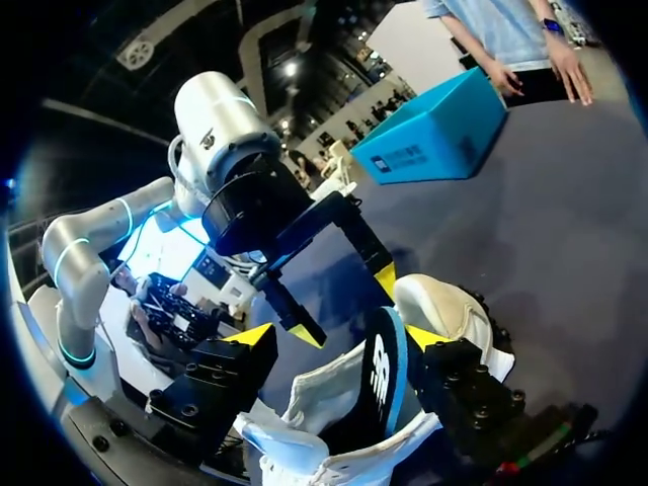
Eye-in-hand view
depth of point (301, 301) relative to point (463, 350), how much more
around 44 centimeters
I need the actual distance from point (365, 275) to point (301, 301), not the on-screen one.
around 21 centimeters
What's the distance to point (308, 89) from the camera position?
around 572 centimeters
Find the distance between point (168, 295) and the camera.
around 111 centimeters
Which one is farther, camera-wise: point (338, 110) or point (365, 275)?
point (338, 110)
Please estimate how far point (168, 295) lies from point (499, 274).
around 166 centimeters
Please report the distance between the lens and point (499, 274).
around 18 centimeters
I'd like to know the distance between point (463, 350) and point (308, 89).
around 792 centimeters
